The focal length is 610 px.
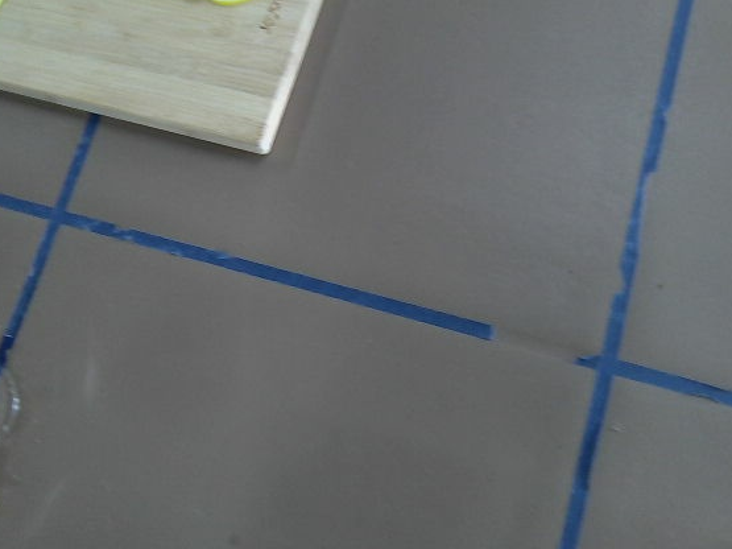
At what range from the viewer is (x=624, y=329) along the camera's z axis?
1.257 feet

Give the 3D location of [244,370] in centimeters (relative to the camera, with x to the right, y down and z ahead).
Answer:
(-8.1, 6.4, 40.6)

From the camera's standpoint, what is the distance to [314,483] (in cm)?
38.3

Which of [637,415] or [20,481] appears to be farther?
[20,481]

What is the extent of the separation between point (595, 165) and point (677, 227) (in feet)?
0.214

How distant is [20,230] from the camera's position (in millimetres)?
451

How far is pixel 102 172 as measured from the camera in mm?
454

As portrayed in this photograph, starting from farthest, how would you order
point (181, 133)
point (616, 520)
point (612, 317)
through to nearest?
point (181, 133)
point (612, 317)
point (616, 520)

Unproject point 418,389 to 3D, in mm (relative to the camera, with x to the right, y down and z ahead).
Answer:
(34, 74, 390)

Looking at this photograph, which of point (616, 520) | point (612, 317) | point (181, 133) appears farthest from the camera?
point (181, 133)

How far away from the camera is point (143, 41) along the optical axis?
0.456 meters

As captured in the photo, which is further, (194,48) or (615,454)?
(194,48)

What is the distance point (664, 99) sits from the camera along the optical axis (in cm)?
41.6

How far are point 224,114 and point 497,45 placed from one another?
0.201m

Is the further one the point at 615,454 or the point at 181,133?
the point at 181,133

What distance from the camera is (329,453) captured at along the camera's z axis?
38.7cm

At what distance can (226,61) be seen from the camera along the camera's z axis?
1.452ft

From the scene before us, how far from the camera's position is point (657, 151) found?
0.408 m

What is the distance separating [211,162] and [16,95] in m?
0.177

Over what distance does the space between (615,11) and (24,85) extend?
43.8 cm

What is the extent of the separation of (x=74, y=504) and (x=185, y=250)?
0.602 ft

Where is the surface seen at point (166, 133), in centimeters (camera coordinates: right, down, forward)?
(-14.8, -10.5, 45.5)

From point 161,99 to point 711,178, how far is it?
38.1cm
